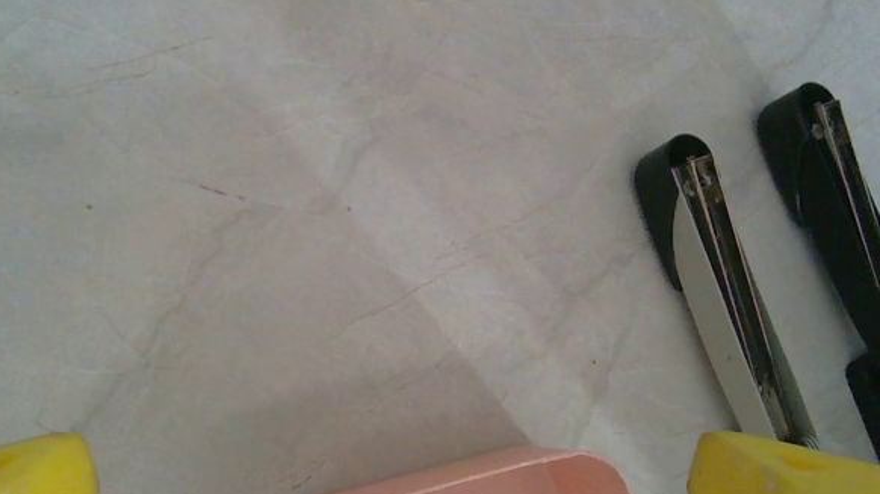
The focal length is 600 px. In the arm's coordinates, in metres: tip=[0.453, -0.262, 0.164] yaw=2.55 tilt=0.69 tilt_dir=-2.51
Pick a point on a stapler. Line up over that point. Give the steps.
Stapler: at (729, 330)
Going straight down, the gripper lands at: (290, 399)
Error right in the picture ≈ 0.179 m
Error up in the picture ≈ 0.024 m
Picture right, in the arm's axes = (cos(yaw), sin(yaw)) = (cos(2.55), sin(2.55)) = (-0.830, 0.558)
Picture up, in the arm's axes = (-sin(yaw), cos(yaw)) = (-0.558, -0.830)
Move = error right * picture right + error up * picture up = 0.179 * (-0.830, 0.558) + 0.024 * (-0.558, -0.830) = (-0.162, 0.080) m
Goal = tip + move = (0.453, -0.262) + (-0.162, 0.080) = (0.291, -0.182) m
Length of the move = sqrt((-0.162)^2 + 0.080^2) = 0.181 m
Lined up before moving (within 0.02 m)? 0.181 >= 0.02, so no
